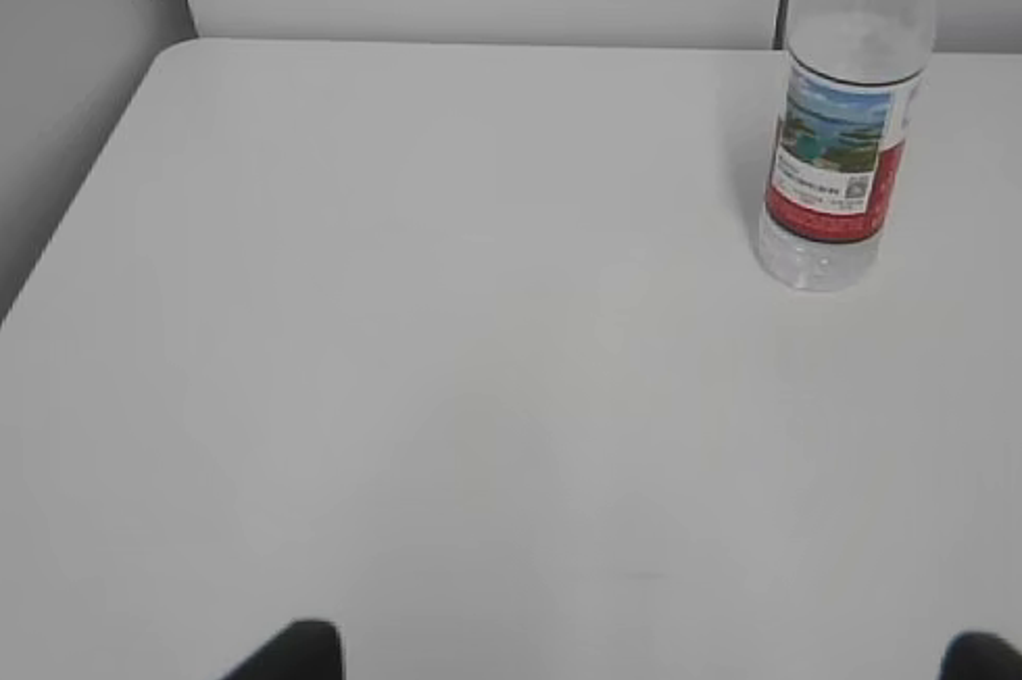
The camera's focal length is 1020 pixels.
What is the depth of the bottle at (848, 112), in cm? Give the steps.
True span ≈ 5.6 cm
Edges: (784, 104), (909, 120)
Span in pixels = √((909 - 784)² + (120 - 104)²) = 126 px
Distance from the camera = focal length · true span / span in pixels = 1020 · 5.6 / 126 = 45.3 cm
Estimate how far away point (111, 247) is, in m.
0.548
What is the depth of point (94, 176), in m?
0.591
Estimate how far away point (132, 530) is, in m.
0.424
